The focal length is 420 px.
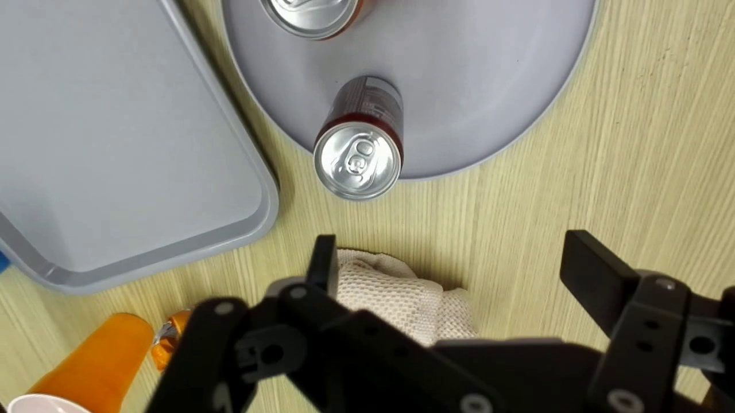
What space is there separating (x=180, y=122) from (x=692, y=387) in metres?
0.611

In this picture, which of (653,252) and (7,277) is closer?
(653,252)

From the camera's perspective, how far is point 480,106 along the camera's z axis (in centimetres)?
33.8

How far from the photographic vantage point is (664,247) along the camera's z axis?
0.393m

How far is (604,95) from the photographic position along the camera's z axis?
0.330m

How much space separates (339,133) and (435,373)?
18.9 centimetres

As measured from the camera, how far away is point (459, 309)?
1.266 ft

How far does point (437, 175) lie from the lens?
35.6 cm

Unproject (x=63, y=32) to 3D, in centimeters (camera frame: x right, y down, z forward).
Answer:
(-24.3, -13.4, 33.1)

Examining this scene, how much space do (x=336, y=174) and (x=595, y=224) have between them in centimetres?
26.3

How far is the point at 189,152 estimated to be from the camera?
1.231 feet

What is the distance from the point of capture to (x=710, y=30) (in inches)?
11.92

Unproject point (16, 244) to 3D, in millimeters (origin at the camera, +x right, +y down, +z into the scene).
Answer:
(-364, 44, 430)

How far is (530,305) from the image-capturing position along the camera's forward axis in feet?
1.440

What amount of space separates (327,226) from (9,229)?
0.325 m

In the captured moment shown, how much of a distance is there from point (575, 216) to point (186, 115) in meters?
0.357

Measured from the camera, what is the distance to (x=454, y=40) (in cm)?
31.6

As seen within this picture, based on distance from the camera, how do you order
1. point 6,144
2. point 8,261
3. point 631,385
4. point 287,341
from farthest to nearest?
point 8,261 > point 6,144 > point 287,341 > point 631,385

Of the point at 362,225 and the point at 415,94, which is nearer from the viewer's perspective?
the point at 415,94

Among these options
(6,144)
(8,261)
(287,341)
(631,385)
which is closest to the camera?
(631,385)

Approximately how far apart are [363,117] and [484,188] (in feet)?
0.561

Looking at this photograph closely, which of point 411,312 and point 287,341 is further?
point 411,312

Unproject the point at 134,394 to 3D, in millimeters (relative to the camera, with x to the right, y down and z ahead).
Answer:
(-316, 258, 558)
